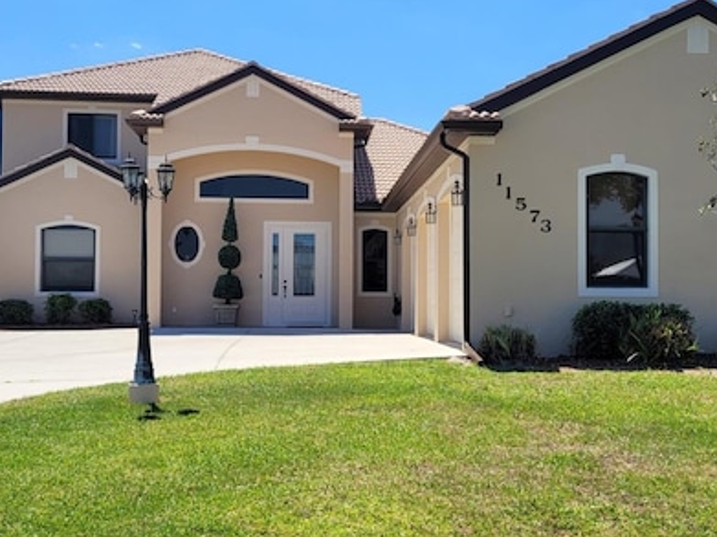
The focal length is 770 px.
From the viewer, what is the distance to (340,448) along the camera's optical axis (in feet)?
19.6

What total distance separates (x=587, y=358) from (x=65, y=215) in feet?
50.3

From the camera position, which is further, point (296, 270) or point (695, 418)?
point (296, 270)

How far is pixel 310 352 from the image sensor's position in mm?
12681

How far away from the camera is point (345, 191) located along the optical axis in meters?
19.2

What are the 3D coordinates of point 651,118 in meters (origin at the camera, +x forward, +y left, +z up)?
(11.06, -4.38, 2.25)

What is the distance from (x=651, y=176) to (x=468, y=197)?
2834 millimetres

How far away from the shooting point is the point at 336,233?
19.9 m

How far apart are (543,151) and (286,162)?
10022 millimetres

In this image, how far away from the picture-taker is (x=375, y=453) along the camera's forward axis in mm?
5772

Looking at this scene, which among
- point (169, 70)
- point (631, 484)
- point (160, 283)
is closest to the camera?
point (631, 484)

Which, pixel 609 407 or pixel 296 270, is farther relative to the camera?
pixel 296 270

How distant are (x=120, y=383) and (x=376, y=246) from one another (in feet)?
37.3

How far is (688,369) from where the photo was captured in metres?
9.55

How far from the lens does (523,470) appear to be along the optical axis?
17.4 ft

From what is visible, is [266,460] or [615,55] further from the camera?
[615,55]

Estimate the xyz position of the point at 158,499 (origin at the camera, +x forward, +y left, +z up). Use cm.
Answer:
(501, 125, -145)

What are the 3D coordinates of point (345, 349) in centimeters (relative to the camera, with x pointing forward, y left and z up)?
(1317, 21, -137)

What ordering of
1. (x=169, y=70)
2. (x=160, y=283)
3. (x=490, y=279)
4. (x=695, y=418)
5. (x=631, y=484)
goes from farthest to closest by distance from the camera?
1. (x=169, y=70)
2. (x=160, y=283)
3. (x=490, y=279)
4. (x=695, y=418)
5. (x=631, y=484)

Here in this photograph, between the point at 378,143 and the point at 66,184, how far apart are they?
8795 millimetres

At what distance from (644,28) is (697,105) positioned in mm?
1412

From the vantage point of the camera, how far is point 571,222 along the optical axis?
10.9 meters

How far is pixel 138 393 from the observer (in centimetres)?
811
